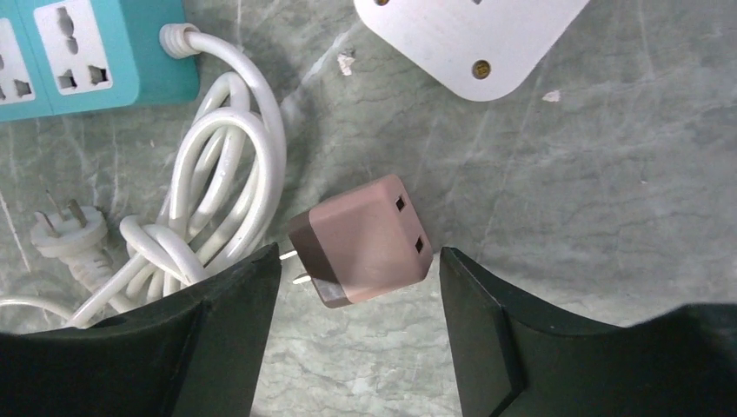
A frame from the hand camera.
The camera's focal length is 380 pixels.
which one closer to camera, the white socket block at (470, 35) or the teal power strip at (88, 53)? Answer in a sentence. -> Comparing how far the white socket block at (470, 35) and the teal power strip at (88, 53) are from the camera, the nearer is the white socket block.
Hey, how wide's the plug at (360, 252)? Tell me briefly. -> In reality, the plug at (360, 252) is 4.8 centimeters wide.
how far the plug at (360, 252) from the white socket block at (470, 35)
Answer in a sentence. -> The distance from the plug at (360, 252) to the white socket block at (470, 35) is 8.1 centimeters.
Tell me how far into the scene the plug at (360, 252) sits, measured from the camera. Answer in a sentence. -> The distance between the lens and the plug at (360, 252) is 13.8 centimeters.
